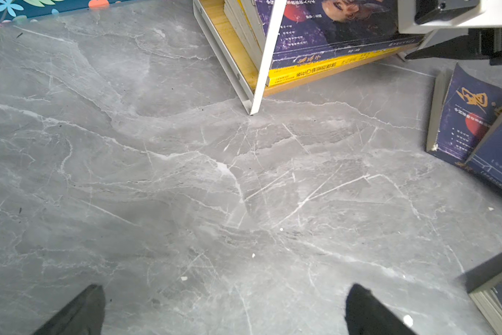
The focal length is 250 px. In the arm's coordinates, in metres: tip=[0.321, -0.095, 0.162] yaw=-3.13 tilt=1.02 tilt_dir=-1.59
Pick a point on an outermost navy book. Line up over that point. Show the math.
Outermost navy book: at (469, 103)
Going straight down, the gripper lands at: (214, 312)
Error right in the picture ≈ 0.350 m
Error up in the picture ≈ 0.233 m
Picture right, in the arm's axes = (cos(yaw), sin(yaw)) = (cos(-3.13), sin(-3.13)) = (-1.000, -0.012)
Picture up, in the arm's axes = (-sin(yaw), cos(yaw)) = (0.012, -1.000)
Move = error right · picture right + error up · picture up = 0.350 · (-1.000, -0.012) + 0.233 · (0.012, -1.000) = (-0.347, -0.237) m
Goal = tip + move = (0.321, -0.095) + (-0.347, -0.237) = (-0.026, -0.332) m
Length of the move = √((-0.347)² + (-0.237)²) = 0.420 m
Lined up to begin with (within 0.02 m)? 0.420 ≥ 0.02, so no
